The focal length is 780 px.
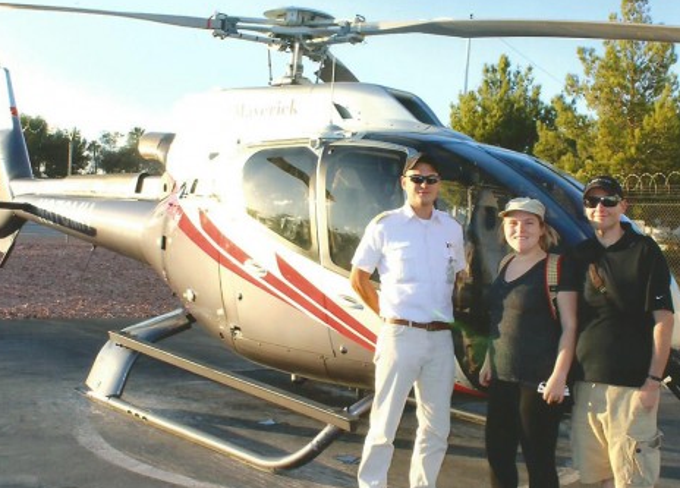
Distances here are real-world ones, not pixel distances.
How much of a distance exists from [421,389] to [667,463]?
252 cm

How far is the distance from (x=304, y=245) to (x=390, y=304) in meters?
1.15

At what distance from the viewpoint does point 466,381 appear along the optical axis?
435 centimetres

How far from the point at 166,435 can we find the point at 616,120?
15629mm

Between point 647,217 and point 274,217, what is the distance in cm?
1207

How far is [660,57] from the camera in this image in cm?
1819

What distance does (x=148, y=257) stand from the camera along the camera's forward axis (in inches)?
258

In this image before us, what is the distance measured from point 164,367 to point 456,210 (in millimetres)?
4525

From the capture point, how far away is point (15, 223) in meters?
9.31

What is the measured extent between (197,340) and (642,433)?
693 cm

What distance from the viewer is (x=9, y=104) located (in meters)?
10.3

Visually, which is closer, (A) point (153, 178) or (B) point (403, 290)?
(B) point (403, 290)

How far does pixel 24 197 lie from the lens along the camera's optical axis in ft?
28.9

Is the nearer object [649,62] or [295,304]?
[295,304]

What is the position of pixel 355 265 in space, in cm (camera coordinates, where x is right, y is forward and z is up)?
(8, 403, -11)

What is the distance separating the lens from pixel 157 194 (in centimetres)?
712

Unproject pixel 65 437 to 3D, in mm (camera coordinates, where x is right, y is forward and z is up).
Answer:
(-1925, 5448, -1355)

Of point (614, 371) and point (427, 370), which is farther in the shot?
point (427, 370)

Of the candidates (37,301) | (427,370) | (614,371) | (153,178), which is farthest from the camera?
(37,301)

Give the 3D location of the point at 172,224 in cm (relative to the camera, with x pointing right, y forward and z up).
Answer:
(-128, 600, 14)

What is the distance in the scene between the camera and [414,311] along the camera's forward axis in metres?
3.83

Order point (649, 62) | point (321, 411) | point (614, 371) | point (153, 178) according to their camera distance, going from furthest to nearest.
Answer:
1. point (649, 62)
2. point (153, 178)
3. point (321, 411)
4. point (614, 371)

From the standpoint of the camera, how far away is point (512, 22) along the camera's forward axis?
4.66 m
